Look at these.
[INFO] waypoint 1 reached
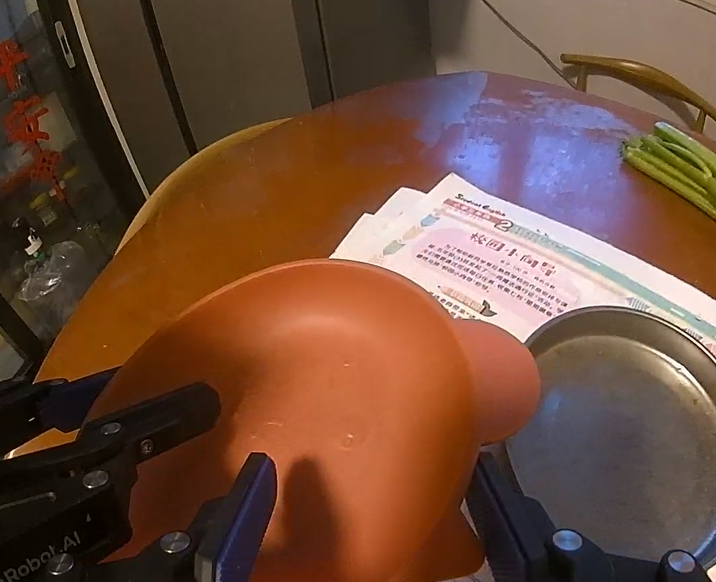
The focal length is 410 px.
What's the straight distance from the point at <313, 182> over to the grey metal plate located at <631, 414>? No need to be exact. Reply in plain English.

The distance of the point at <313, 182> from the grey metal plate located at <631, 414> is about 29 centimetres.

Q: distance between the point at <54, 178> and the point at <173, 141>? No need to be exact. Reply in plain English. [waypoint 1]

Between the point at <54, 178> and the point at <173, 141>, the distance is 59 centimetres.

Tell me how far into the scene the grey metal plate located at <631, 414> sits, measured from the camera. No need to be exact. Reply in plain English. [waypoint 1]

The grey metal plate located at <631, 414> sits 16 centimetres from the camera.

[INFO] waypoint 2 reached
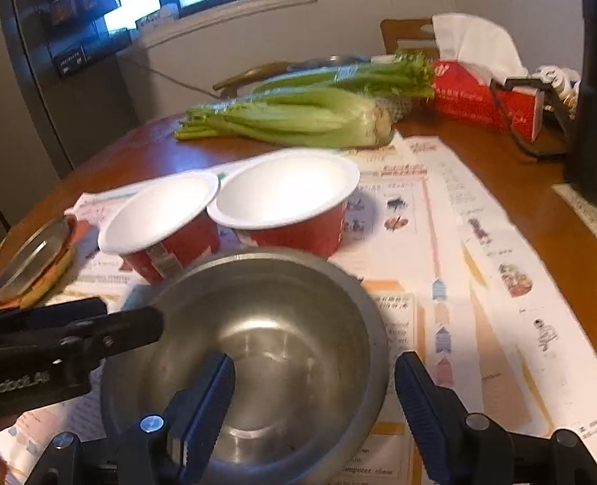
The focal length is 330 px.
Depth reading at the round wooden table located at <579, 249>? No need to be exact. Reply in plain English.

Measured from the camera, the round wooden table located at <579, 249> is 19 centimetres away.

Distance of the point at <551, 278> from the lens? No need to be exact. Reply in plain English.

In camera coordinates, the point at <551, 278> has a depth of 18 centimetres.

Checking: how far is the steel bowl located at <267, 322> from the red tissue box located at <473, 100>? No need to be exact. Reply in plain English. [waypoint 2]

The real-world distance between the steel bowl located at <267, 322> and the red tissue box located at <473, 100> is approximately 39 centimetres.

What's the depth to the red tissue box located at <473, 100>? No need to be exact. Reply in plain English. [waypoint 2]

The distance from the camera to the red tissue box located at <473, 100> is 36 centimetres.

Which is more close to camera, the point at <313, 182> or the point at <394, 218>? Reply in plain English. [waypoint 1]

Looking at the point at <313, 182> and the point at <394, 218>, the camera sits closer to the point at <394, 218>.

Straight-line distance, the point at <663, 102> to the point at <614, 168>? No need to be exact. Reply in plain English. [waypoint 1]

The point at <663, 102> and the point at <614, 168> are 95 centimetres apart.

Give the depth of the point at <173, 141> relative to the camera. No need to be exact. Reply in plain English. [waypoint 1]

The z-distance from the camera to the point at <173, 141> is 114 centimetres.

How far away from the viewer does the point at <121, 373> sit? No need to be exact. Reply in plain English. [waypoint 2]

Along the camera's viewing axis, the point at <121, 373> is 14 centimetres out.

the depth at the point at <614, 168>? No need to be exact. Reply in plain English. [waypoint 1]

Measured from the camera, the point at <614, 168> is 33 centimetres away.

